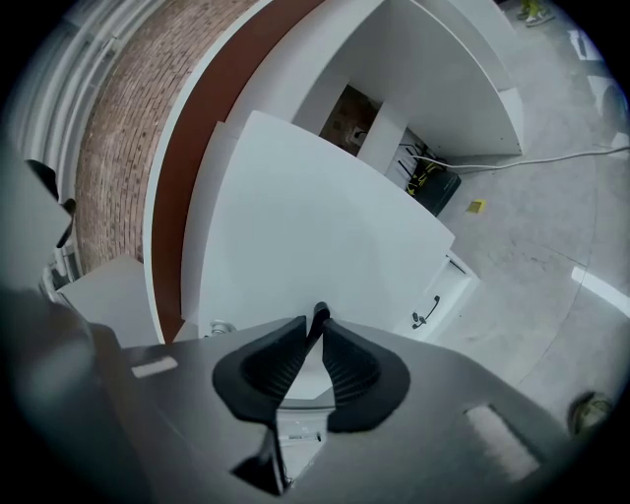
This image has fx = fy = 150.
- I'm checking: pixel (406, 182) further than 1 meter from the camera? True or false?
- False.
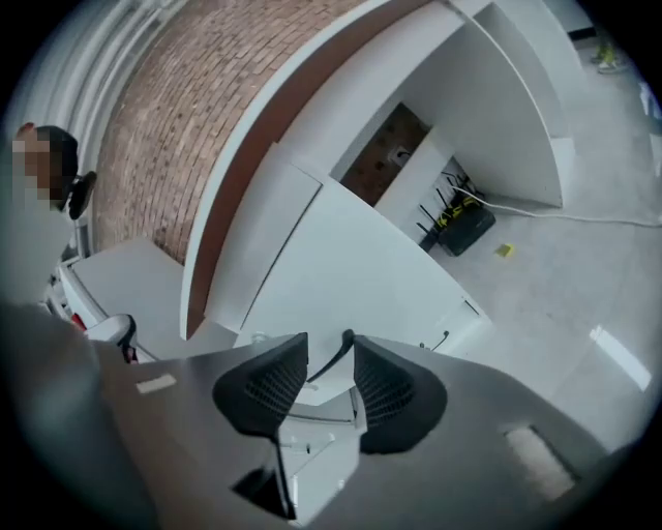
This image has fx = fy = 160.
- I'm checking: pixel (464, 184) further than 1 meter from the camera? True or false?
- False.
